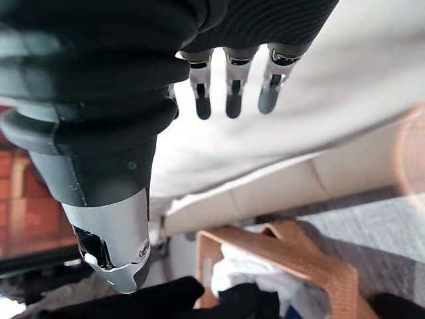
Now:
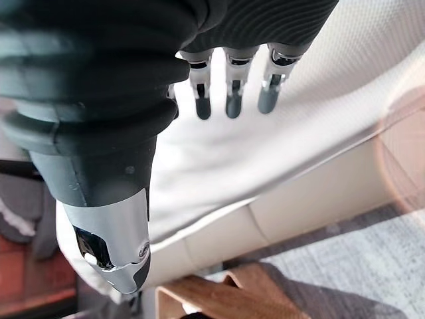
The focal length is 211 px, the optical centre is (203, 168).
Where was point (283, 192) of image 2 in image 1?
[359, 146]
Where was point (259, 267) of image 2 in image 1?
[295, 224]
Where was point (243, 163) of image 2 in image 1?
[333, 108]
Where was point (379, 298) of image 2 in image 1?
[422, 259]
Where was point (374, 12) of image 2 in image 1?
out of view
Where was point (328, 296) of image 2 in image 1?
[367, 254]
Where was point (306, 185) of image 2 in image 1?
[389, 139]
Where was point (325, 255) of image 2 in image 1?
[371, 217]
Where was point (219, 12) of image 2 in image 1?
on the gripper
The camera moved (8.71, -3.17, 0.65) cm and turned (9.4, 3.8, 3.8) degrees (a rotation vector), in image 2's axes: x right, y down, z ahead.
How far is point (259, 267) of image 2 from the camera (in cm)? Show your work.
Match in image 1: (295, 224)
Lens distortion: small
With the camera's turn undone = (295, 224) rotated by (-9.4, -3.8, -3.8) degrees = (288, 255)
Parallax in x = 288 - 259 = 29 px
Pixels from centre = 288 - 203 = 85 px
Depth = (focal length · move right - pixels from centre · move ahead) / parallax = (211 · 8.71 - 85 · 0.65) / 29 = (1837.81 - 55.25) / 29 = 1782.56 / 29 = 61.5 cm
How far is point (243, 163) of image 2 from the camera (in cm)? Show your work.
Match in image 1: (333, 108)
Lens distortion: small
With the camera's turn undone = (333, 108) rotated by (-9.4, -3.8, -3.8) degrees = (308, 138)
Parallax in x = 308 - 243 = 65 px
Pixels from centre = 308 - 203 = 105 px
Depth = (focal length · move right - pixels from centre · move ahead) / parallax = (211 · 8.71 - 105 · 0.65) / 65 = (1837.81 - 68.25) / 65 = 1769.56 / 65 = 27.2 cm
